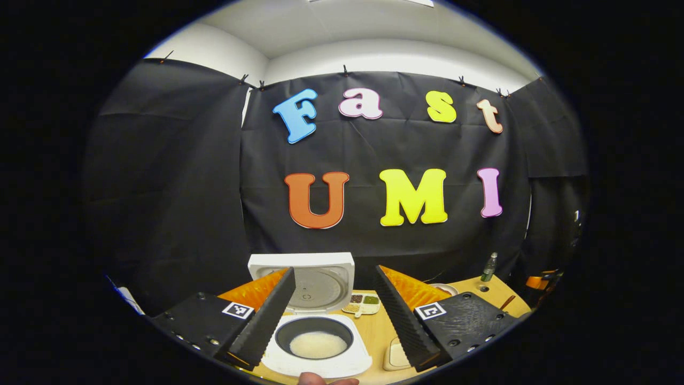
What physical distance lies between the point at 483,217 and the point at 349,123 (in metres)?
0.92

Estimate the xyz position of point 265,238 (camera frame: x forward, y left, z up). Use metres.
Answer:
(0.817, 0.402, -0.262)

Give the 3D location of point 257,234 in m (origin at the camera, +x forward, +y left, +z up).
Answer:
(0.822, 0.449, -0.244)

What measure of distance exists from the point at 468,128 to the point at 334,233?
960 mm

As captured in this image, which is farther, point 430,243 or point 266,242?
point 266,242

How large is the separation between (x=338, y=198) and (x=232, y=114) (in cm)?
79.2

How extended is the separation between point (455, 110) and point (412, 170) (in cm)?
49.5

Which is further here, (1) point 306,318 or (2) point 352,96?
(2) point 352,96

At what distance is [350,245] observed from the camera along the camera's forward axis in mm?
786

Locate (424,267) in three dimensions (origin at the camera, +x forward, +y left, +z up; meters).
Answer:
(0.732, -0.431, -0.428)

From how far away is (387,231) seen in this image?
2.560 ft

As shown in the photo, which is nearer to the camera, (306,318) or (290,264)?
(290,264)

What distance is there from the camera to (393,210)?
30.60 inches

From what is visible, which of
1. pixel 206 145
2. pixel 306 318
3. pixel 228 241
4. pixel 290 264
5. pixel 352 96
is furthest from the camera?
pixel 352 96

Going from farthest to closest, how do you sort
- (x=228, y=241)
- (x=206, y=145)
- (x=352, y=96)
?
(x=352, y=96) > (x=228, y=241) > (x=206, y=145)

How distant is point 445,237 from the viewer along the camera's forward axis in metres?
0.72

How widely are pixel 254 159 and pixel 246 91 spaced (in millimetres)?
534

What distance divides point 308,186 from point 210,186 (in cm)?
48.6

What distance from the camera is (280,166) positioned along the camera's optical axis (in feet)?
2.70

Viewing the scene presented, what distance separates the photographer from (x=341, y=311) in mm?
536

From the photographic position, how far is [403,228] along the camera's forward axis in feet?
2.54

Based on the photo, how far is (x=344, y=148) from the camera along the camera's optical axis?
0.80 meters

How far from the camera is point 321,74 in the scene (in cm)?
77.4
